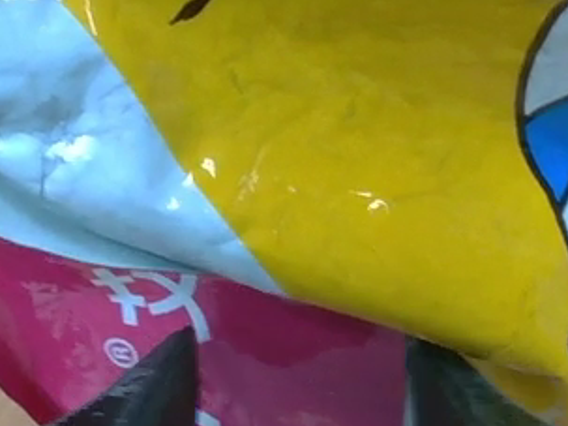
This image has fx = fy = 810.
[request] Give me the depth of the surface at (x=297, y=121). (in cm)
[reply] about 10.4 cm
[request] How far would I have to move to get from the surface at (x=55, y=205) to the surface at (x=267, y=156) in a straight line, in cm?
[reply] about 2.7 cm
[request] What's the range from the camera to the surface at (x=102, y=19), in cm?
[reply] about 9.8 cm
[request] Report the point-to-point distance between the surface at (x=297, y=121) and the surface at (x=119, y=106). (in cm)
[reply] about 2.2 cm
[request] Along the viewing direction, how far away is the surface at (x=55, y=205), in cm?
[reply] about 10.0 cm
